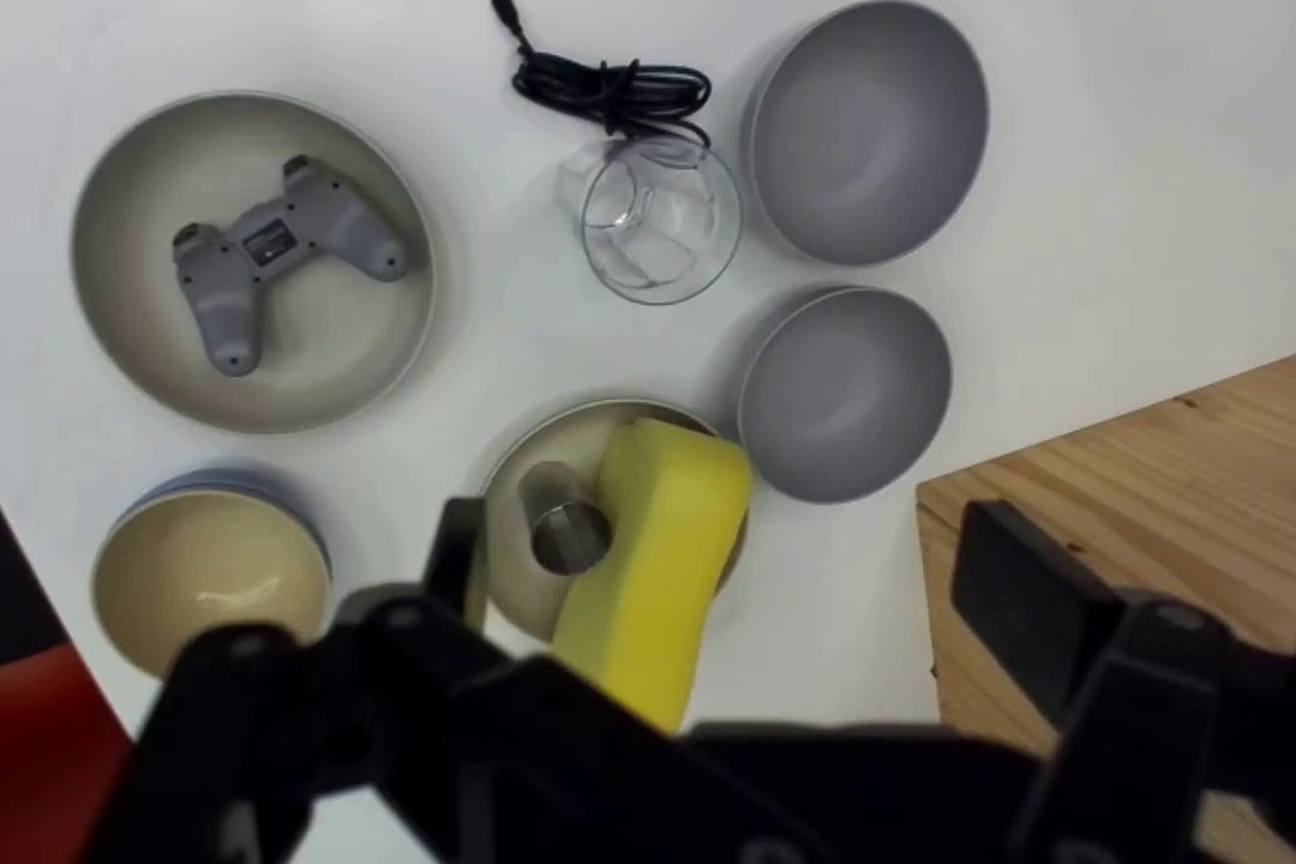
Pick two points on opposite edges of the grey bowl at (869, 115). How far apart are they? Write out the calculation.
Actual size ~ 16.5 cm
Edge pixels: (787, 50), (950, 214)
Size in pixels = sqrt((950 - 787)**2 + (214 - 50)**2) = 231 px
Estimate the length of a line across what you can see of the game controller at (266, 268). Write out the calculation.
Actual size ~ 13.0 cm
Edge pixels: (194, 313), (367, 205)
Size in pixels = sqrt((367 - 194)**2 + (313 - 205)**2) = 204 px
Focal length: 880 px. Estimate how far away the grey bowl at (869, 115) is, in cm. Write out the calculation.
Distance = focal length * actual size / size in pixels = 880 * 16.5 / 231 = 62.9 cm
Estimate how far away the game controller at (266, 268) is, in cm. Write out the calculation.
Distance = focal length * actual size / size in pixels = 880 * 13.0 / 204 = 56.1 cm
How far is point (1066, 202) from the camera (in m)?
0.70
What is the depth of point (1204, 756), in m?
0.09
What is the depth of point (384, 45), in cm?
56.1
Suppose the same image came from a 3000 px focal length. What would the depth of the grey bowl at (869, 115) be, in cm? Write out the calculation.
Distance = focal length * actual size / size in pixels = 3000 * 16.5 / 231 = 214.3 cm
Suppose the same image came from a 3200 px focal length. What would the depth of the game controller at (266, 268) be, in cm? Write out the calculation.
Distance = focal length * actual size / size in pixels = 3200 * 13.0 / 204 = 203.9 cm
